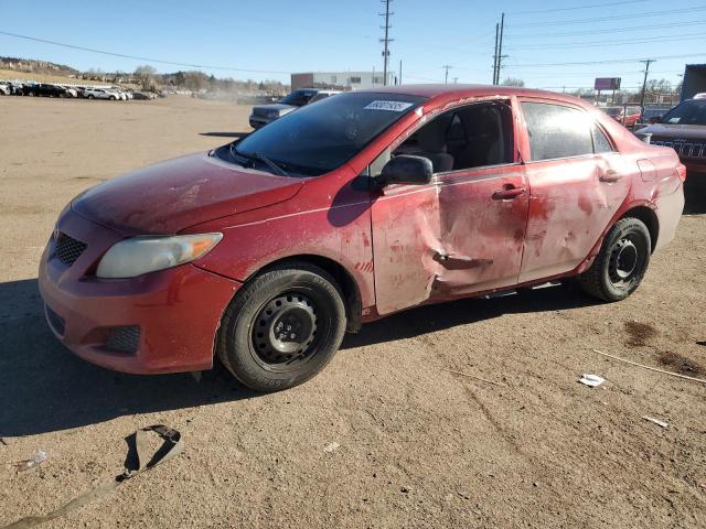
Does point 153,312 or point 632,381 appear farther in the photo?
point 632,381

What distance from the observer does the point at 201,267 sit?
9.48ft

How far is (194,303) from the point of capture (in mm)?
2904

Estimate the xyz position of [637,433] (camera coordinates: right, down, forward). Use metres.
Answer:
(1.52, 0.90, 3.06)

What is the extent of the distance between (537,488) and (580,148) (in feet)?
9.26

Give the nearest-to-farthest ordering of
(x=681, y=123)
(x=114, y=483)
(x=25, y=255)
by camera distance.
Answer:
(x=114, y=483), (x=25, y=255), (x=681, y=123)

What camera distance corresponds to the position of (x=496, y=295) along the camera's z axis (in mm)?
4191

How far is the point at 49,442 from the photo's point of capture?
2.82m

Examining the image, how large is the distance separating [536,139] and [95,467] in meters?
3.51

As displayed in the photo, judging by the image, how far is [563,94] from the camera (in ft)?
15.2

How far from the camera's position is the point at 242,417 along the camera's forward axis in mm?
3096

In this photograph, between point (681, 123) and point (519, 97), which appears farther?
point (681, 123)

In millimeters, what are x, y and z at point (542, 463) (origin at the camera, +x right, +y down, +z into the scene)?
(921, 969, 2789)

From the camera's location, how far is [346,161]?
3.46 meters

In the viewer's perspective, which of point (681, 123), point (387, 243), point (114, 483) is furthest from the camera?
point (681, 123)

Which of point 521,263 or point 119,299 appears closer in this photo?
point 119,299

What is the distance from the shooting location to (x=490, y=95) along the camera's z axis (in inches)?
161

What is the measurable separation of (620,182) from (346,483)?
3347 mm

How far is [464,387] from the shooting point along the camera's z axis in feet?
11.4

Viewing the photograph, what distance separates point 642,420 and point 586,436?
0.42 m

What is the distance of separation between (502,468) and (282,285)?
146 centimetres

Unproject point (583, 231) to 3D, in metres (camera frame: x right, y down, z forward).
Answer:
(1.77, -0.25, 4.41)

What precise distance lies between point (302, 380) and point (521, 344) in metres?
1.66
